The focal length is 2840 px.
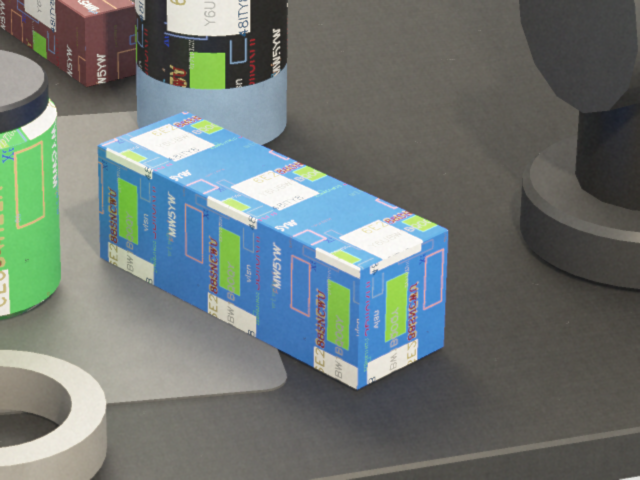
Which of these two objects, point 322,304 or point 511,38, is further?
point 511,38

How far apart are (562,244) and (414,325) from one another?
127 mm

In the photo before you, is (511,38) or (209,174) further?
(511,38)

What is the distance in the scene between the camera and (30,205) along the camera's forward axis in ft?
4.694

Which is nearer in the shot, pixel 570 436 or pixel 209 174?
pixel 570 436

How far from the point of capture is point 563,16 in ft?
4.827

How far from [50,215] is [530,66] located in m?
0.418

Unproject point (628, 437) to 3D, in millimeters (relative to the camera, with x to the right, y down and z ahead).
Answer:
(149, 95, 1371)

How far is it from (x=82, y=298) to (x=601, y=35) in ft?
0.985

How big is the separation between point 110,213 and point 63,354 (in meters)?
0.104

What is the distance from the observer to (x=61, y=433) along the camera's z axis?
4.298 feet

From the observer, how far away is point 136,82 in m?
1.725

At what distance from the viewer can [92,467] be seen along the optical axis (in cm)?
132.0

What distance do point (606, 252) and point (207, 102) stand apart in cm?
26.7

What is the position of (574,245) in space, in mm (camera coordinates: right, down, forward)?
(134, 3, 1496)

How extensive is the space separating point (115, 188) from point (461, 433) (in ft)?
0.803

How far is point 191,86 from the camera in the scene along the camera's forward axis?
1.617 metres

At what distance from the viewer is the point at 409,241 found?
1.392m

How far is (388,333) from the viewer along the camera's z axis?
1.399 m

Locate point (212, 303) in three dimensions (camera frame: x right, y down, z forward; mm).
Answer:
(-55, 33, 1458)

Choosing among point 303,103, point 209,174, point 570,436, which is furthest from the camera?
point 303,103

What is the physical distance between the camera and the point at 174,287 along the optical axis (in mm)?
1477

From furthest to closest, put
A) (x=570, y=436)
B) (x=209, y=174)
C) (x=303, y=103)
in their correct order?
(x=303, y=103), (x=209, y=174), (x=570, y=436)
